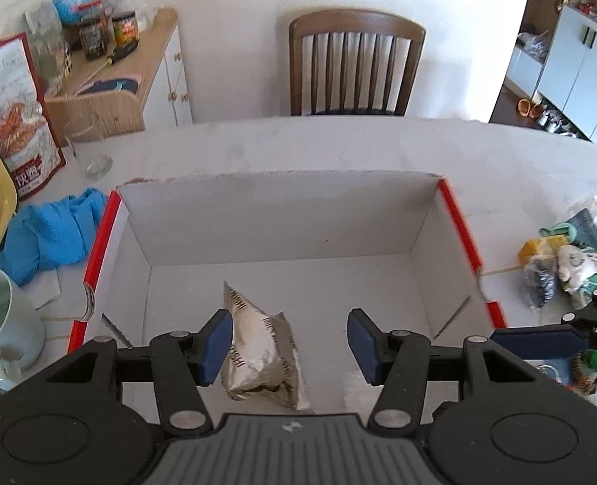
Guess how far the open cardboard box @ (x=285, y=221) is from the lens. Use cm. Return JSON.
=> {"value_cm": 31.0}
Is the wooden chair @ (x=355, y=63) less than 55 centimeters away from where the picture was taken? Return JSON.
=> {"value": false}
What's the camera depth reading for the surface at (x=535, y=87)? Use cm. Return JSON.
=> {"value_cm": 213.1}
